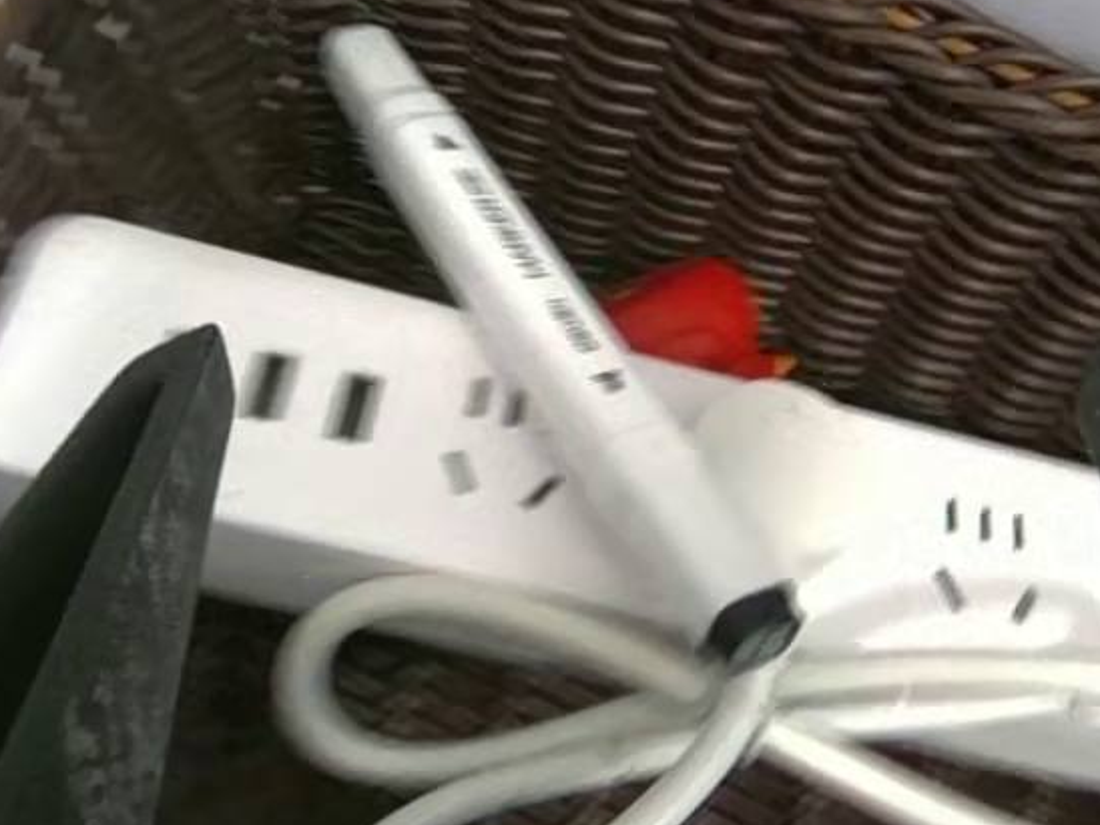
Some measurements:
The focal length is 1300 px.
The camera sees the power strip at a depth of 22.2 centimeters.
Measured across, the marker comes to 1.8 centimeters.
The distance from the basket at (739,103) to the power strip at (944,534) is 8.8 centimeters.
